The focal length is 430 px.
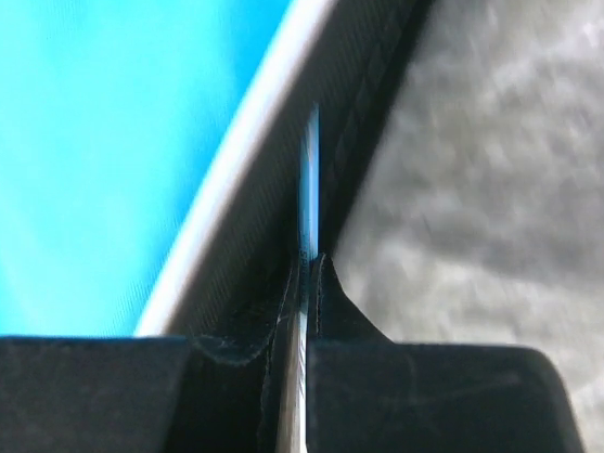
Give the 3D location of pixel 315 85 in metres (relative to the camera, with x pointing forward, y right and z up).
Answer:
(0.125, 0.004, 0.042)

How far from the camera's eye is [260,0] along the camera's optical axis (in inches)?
5.67

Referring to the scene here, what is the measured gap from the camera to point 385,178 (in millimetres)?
171

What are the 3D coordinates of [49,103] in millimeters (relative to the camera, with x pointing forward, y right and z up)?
(193, -113, 55)

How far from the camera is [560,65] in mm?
133

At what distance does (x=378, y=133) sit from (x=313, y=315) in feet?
0.312

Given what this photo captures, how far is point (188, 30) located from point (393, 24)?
7.5cm

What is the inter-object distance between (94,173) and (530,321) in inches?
7.83

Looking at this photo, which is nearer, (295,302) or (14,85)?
(295,302)

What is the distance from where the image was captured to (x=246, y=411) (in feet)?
0.177

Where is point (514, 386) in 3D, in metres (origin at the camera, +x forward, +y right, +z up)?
(0.031, 0.016, -0.012)

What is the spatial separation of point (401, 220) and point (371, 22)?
79mm

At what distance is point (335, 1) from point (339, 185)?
3.25 inches

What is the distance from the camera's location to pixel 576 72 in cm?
13.2

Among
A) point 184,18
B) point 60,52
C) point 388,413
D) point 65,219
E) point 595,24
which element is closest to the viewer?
point 388,413

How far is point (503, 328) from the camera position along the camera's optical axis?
0.585 ft

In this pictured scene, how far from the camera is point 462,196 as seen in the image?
16.2 centimetres

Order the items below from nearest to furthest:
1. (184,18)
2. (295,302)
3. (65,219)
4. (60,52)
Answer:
(295,302) → (184,18) → (60,52) → (65,219)

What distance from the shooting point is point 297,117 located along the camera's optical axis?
0.126m

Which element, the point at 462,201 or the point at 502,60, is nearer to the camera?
the point at 502,60

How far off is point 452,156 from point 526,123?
1.09 inches

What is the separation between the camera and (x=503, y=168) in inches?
5.99

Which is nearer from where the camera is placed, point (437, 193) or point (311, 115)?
point (311, 115)
